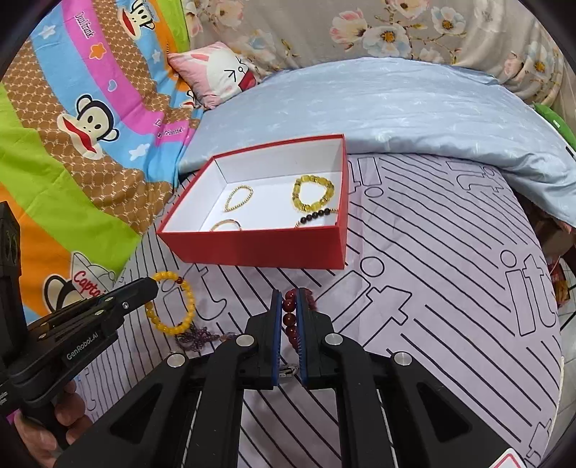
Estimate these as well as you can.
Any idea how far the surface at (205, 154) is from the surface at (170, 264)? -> 267 mm
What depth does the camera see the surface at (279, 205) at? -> 319 mm
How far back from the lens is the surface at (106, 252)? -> 321 mm
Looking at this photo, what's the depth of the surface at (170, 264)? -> 307 mm
